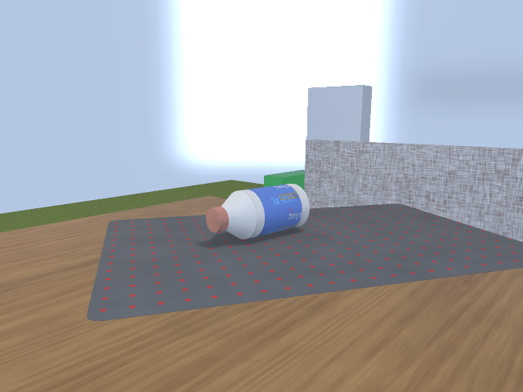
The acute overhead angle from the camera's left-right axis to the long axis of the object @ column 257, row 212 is 42 deg.
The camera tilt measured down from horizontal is 10 deg.
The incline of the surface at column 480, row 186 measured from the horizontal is 90 deg.
